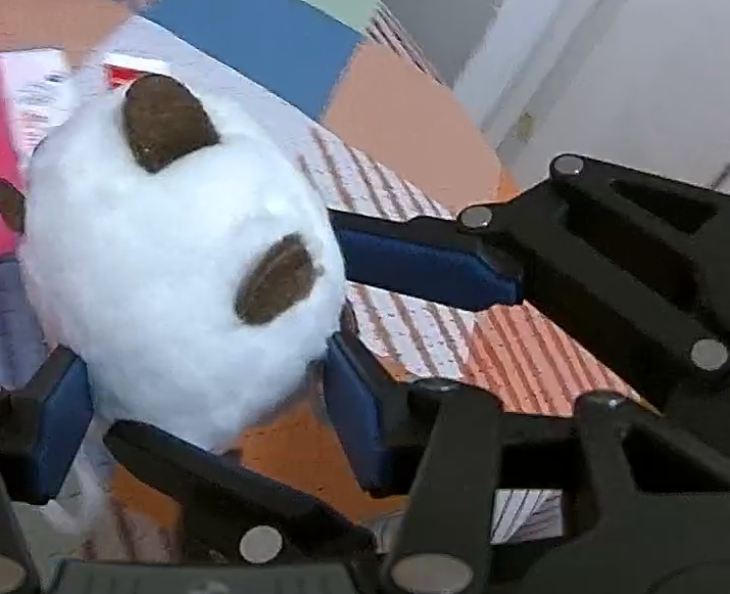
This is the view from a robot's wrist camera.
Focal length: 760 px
Input: Compute the depth of point (x=466, y=480) in camera coordinates. Use a full sentence.
Output: The depth of point (x=466, y=480) is 8.4 cm.
Input: how far away is point (x=94, y=588) from the camera in this shot
Use a full sentence.
Output: The image puts point (x=94, y=588) at a depth of 6.0 cm.
Input: what is distance of point (x=602, y=155) to the camera
Use a full sentence.
Output: Along the camera's viewing axis, point (x=602, y=155) is 113.7 cm out.
Input: If you stretched a string from point (x=602, y=155) straight to point (x=466, y=480), how long would it be? Use a full sentence.
Output: distance from point (x=602, y=155) to point (x=466, y=480) is roughly 113.8 cm
